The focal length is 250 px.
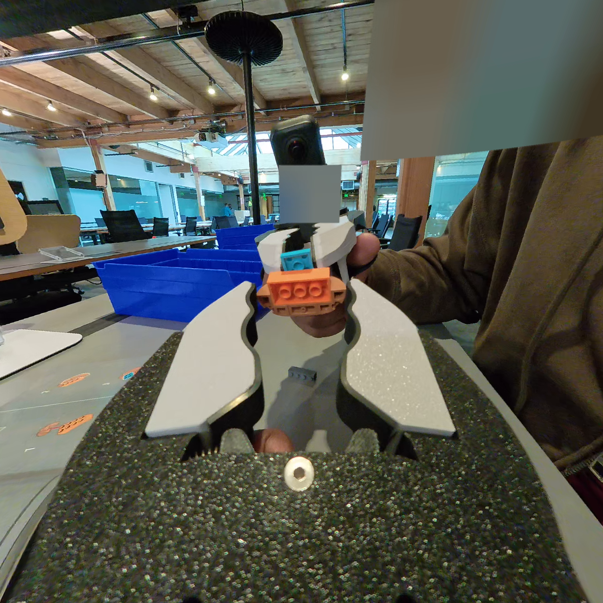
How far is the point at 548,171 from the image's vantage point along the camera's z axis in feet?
0.702

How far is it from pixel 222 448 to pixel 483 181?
382 mm

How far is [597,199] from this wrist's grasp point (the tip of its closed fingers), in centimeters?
22.0

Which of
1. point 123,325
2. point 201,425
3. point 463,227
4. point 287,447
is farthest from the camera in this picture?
point 123,325

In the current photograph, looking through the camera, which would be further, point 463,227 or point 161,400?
point 463,227

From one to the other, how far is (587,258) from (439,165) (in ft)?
18.115

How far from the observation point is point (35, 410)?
0.757 feet

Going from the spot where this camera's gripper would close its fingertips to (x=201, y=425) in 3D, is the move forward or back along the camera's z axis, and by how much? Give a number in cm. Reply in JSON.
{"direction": "back", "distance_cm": 8.2}

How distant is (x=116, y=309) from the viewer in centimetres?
48.8

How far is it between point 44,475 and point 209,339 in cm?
19.5

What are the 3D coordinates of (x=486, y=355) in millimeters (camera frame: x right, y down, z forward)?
(212, 62, 290)

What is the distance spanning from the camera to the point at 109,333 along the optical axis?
41.4 centimetres

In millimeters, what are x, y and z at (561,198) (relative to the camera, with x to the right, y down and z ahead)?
(207, -82, 201)

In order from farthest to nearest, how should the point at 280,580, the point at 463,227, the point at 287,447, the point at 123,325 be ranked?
the point at 123,325 > the point at 463,227 > the point at 287,447 > the point at 280,580

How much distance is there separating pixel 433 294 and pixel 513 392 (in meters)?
0.153

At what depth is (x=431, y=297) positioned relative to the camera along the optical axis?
1.206ft

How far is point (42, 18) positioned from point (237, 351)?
11.492ft

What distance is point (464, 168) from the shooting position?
4241 mm

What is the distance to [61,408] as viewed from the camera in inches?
9.11

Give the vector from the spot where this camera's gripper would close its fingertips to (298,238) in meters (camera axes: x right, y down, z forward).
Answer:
(-0.001, -0.040, 0.054)

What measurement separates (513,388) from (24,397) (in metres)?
0.499

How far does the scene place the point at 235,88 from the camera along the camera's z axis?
14.952ft

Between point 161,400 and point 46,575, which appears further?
point 161,400

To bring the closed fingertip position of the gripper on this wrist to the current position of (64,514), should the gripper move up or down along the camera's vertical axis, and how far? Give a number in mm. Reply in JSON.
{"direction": "down", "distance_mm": 50}

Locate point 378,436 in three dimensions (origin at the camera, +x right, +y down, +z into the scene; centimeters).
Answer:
(2.0, 3.5, 6.6)

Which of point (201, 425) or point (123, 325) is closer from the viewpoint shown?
point (201, 425)

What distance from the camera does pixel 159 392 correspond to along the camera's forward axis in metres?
0.070
